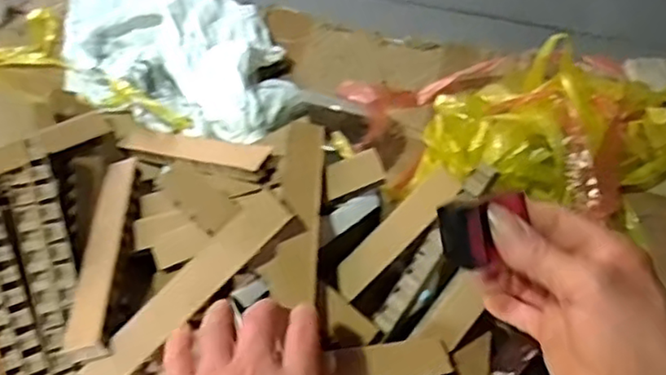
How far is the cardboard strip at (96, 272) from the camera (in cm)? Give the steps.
Opposite edges: (115, 163), (83, 362)
True span ≈ 17.1 cm
Span in the image = √((115 - 83)² + (362 - 163)²) = 202 px
Focal length ≈ 650 px
Depth = focal length · true span / span in the image = 650 · 17.1 / 202 = 55.0 cm
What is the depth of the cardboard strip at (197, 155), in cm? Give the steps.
Opposite edges: (117, 143), (265, 163)
True span ≈ 14.1 cm
Span in the image = √((265 - 117)² + (163 - 143)²) = 149 px
Depth = focal length · true span / span in the image = 650 · 14.1 / 149 = 61.5 cm
